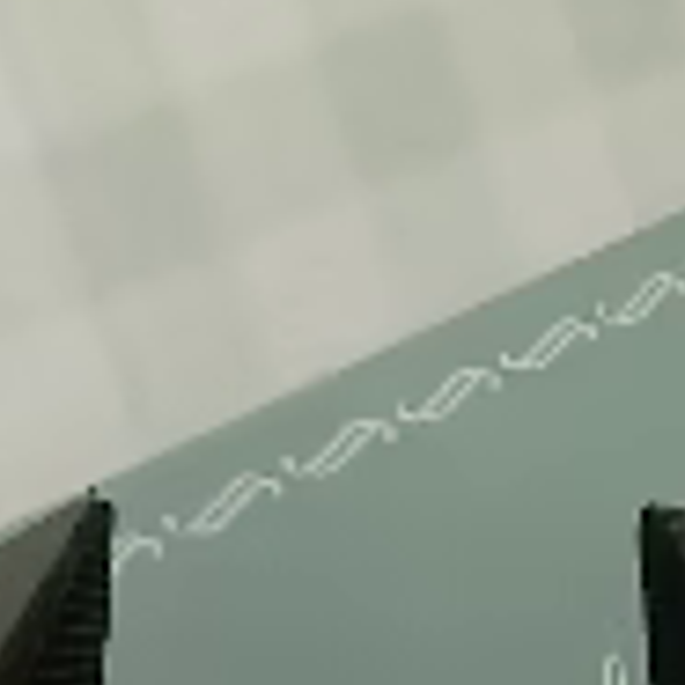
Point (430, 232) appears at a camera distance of 46.1 cm.
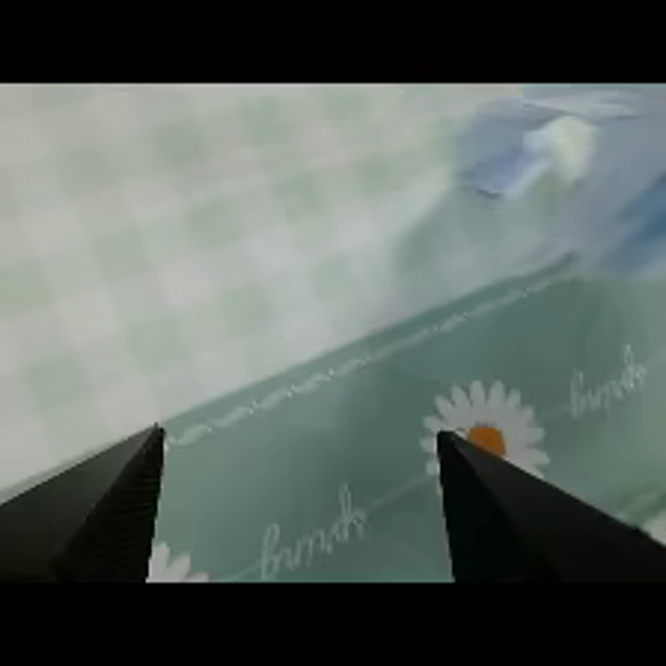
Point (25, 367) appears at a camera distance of 50.9 cm.
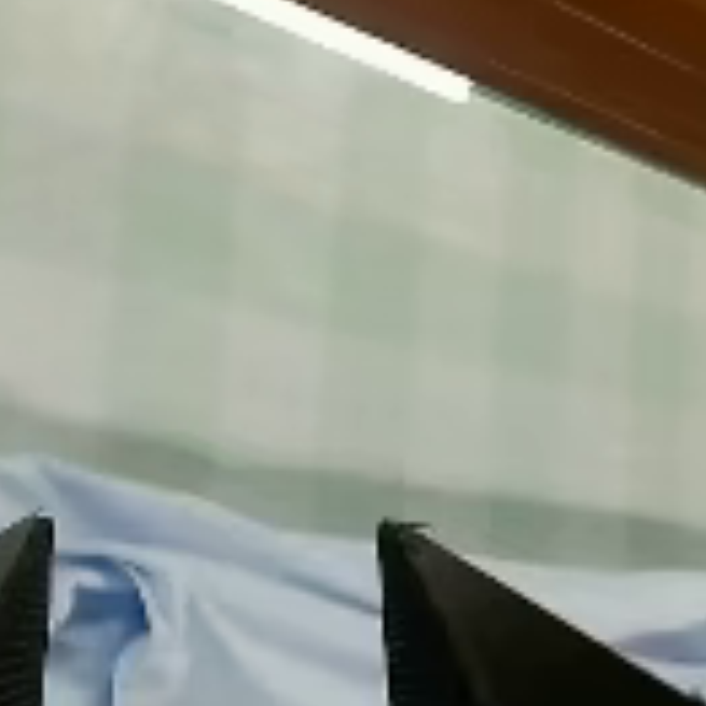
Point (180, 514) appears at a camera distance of 34.5 cm.
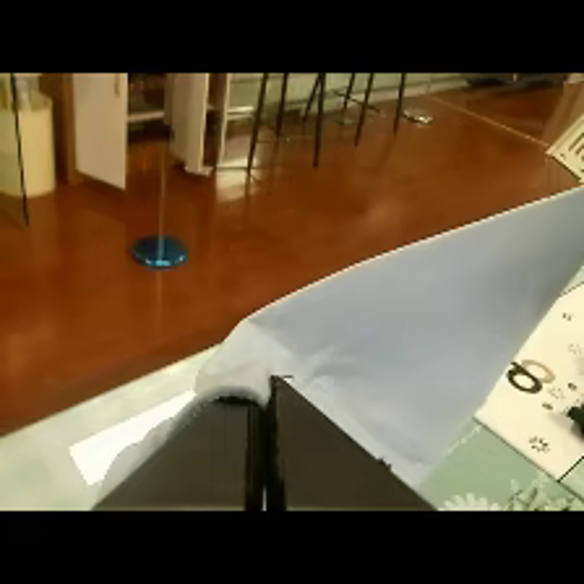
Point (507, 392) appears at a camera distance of 115.2 cm.
